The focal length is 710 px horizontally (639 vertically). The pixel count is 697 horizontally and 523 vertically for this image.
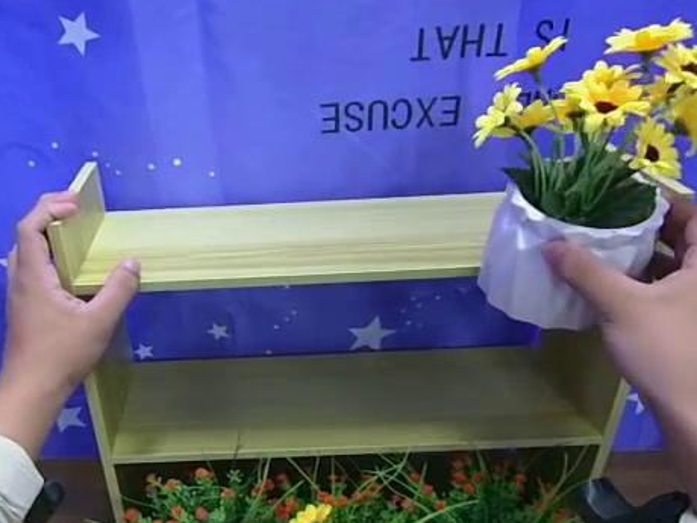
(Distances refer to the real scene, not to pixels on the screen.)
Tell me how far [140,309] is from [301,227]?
0.696 ft

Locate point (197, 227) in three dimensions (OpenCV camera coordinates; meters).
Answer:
(-0.117, -0.030, 0.547)

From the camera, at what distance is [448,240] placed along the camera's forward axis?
1.656ft

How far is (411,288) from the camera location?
2.290 feet

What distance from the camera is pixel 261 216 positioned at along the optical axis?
0.556m

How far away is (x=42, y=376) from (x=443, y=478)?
13.67 inches

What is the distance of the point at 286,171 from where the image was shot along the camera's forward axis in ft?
2.043

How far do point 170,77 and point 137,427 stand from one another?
1.046 ft

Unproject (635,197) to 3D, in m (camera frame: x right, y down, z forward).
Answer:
(0.154, -0.037, 0.423)

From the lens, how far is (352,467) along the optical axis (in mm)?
591

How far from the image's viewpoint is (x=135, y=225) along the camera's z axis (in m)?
0.559

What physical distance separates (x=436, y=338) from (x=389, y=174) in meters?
0.197

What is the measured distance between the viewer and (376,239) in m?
0.513

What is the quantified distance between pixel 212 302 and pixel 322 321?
110 millimetres

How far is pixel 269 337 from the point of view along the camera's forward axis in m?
0.701

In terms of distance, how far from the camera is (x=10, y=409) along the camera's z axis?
0.389 metres

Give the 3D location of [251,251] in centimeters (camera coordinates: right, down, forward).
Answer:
(-7.0, -0.8, 51.1)
